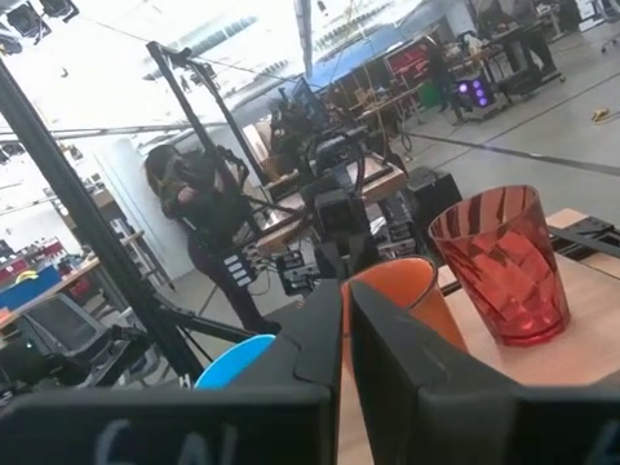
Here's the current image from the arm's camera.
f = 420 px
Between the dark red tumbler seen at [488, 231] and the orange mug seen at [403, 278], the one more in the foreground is the dark red tumbler.
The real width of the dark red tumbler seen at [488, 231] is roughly 7 cm.
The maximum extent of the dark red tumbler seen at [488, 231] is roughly 13 cm.
